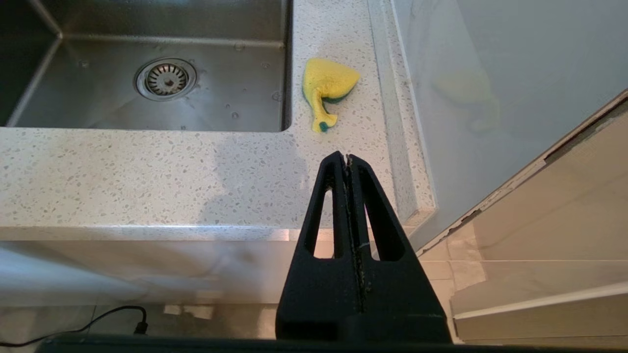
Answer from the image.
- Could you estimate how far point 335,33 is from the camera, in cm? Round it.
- Around 39 cm.
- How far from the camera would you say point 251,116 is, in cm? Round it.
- Around 58 cm.
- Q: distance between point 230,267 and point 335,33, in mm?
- Around 313 mm.
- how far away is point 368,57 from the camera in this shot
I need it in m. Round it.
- Around 0.38 m.
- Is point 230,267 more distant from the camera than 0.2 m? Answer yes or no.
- Yes.
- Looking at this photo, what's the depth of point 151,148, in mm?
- Around 298 mm.
